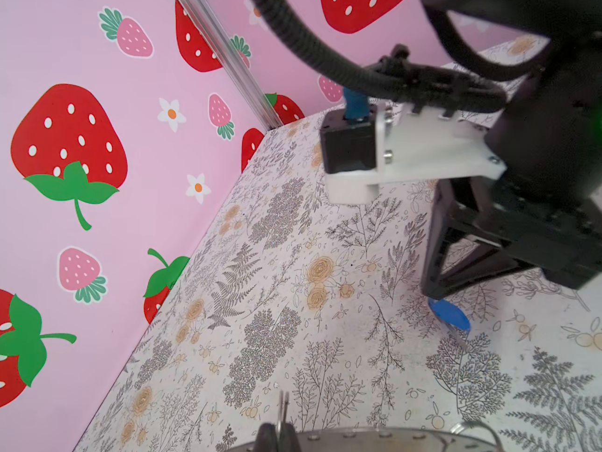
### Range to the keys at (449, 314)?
28.1 cm.

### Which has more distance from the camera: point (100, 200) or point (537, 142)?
Point (100, 200).

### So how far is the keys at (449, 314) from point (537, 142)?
16.7 cm.

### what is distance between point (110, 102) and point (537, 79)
63.5 cm.

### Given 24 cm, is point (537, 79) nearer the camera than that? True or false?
True.

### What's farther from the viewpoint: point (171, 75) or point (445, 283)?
Point (171, 75).

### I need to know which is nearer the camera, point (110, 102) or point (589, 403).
Point (589, 403).

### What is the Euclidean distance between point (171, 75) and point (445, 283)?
66.4 cm.

